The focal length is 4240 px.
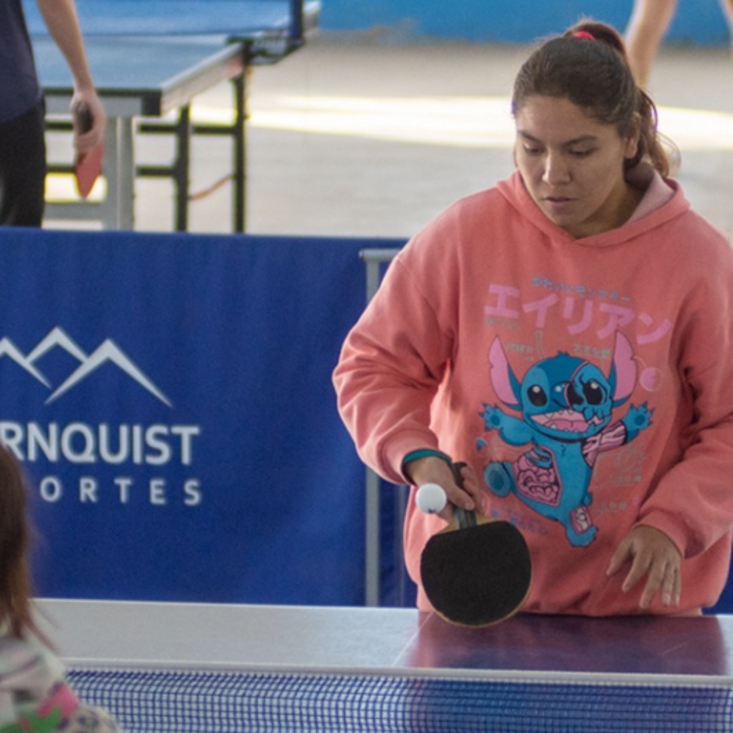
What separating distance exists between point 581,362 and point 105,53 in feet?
29.7

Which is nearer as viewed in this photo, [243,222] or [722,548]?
[722,548]

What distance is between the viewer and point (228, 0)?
61.9ft

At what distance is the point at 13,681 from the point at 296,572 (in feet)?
20.3

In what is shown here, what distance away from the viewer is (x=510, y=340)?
19.2 feet

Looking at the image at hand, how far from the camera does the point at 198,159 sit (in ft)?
74.8

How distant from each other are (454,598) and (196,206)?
1499 cm

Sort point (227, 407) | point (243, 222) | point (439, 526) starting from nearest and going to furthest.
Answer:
point (439, 526) → point (227, 407) → point (243, 222)

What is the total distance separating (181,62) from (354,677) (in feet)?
30.1

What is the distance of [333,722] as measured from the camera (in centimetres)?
502

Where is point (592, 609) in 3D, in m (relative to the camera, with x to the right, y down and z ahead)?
(0.31, 0.33, 5.82)

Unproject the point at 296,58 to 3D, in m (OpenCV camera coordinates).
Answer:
(-0.50, -2.18, 30.04)

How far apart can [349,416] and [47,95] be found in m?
7.06

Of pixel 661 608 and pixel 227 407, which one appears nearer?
pixel 661 608

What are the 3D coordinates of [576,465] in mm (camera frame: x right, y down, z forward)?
(286, 136, 5773)

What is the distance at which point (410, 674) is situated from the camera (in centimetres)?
481

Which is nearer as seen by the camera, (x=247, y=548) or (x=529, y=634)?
(x=529, y=634)

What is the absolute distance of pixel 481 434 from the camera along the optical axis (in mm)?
5860

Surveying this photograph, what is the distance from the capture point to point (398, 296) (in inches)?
234

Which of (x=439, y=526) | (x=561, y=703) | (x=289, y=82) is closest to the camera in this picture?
(x=561, y=703)

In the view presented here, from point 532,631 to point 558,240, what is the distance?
1.92ft

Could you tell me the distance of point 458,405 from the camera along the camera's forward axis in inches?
233

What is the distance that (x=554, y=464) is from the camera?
578 centimetres
